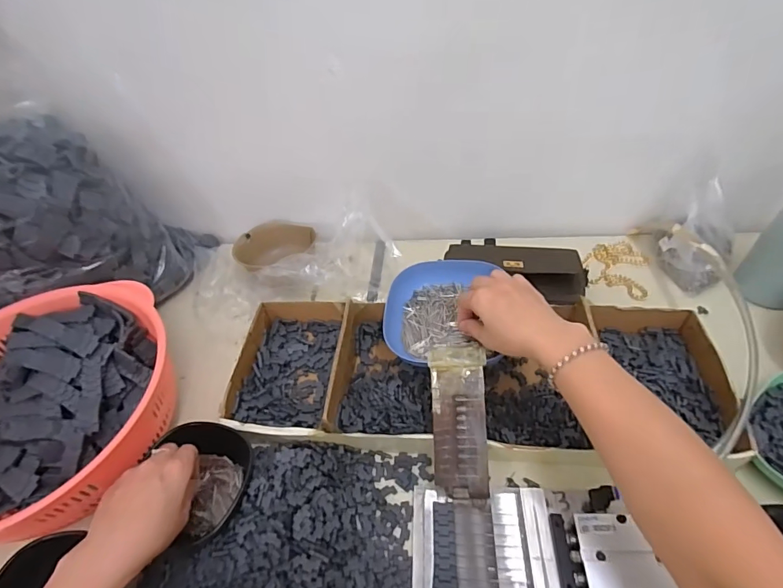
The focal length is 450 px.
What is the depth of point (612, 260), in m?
0.595
